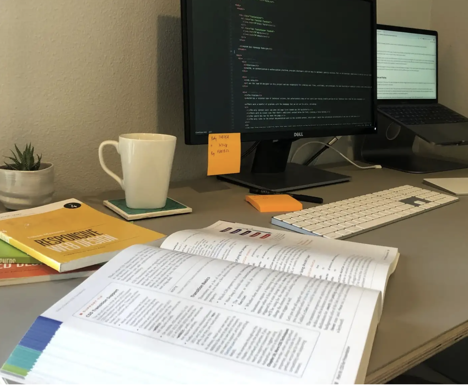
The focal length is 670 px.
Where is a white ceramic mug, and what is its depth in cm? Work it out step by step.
Pixel: (143, 167)
Opposite edges: (139, 134), (149, 207)
Span in pixels = √((149 − 139)² + (207 − 134)²) = 74 px
True span ≈ 10.7 cm
Distance = focal length × true span ÷ span in pixels = 670 × 10.7 ÷ 74 = 96.9 cm
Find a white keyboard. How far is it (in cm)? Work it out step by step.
Pixel: (362, 211)
Opposite edges: (273, 223), (457, 198)
Span in pixels = √((457 − 273)² + (223 − 198)²) = 186 px
True span ≈ 27.2 cm
Distance = focal length × true span ÷ span in pixels = 670 × 27.2 ÷ 186 = 98.0 cm
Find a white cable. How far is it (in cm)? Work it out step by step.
Pixel: (339, 152)
Opposite edges: (300, 146), (381, 167)
Span in pixels = √((381 − 300)² + (167 − 146)²) = 84 px
True span ≈ 17.2 cm
Distance = focal length × true span ÷ span in pixels = 670 × 17.2 ÷ 84 = 137.2 cm
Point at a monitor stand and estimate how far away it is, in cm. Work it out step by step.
Pixel: (281, 170)
Opposite edges: (218, 175), (350, 177)
Span in pixels = √((350 − 218)² + (177 − 175)²) = 132 px
True span ≈ 23.8 cm
Distance = focal length × true span ÷ span in pixels = 670 × 23.8 ÷ 132 = 120.8 cm
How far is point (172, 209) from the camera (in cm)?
98.1
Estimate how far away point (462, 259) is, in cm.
84.0
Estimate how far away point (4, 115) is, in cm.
99.1
